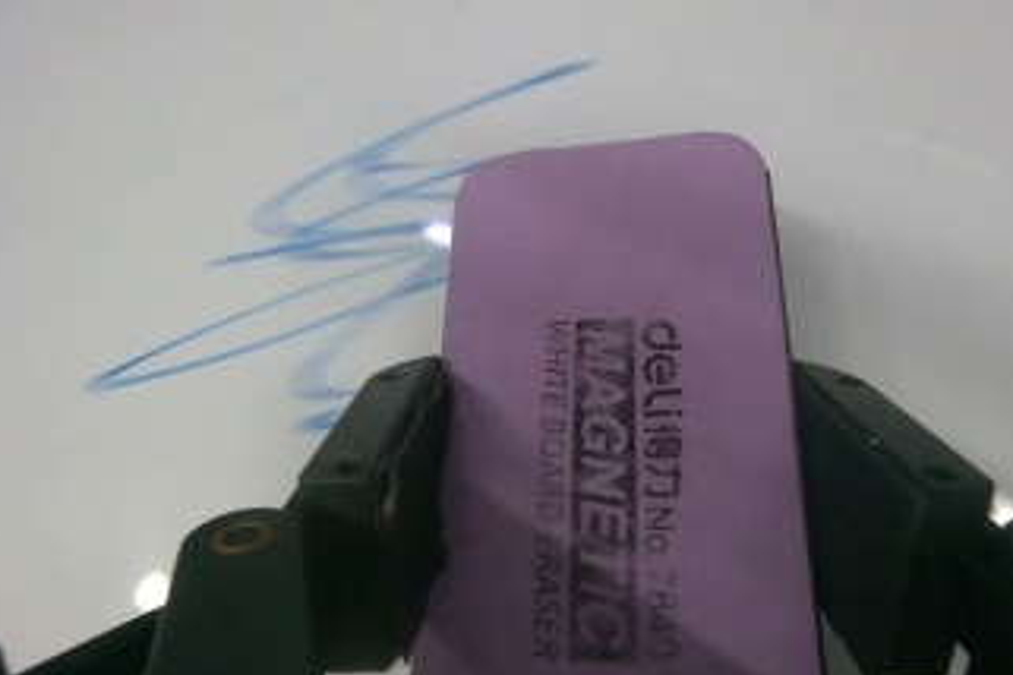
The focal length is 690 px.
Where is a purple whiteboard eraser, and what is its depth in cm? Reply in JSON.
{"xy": [620, 638], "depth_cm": 7.6}
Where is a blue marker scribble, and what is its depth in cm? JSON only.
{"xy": [367, 238], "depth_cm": 14.9}
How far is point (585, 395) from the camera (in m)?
0.086
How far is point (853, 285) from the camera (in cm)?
12.7
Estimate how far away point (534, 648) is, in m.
0.078
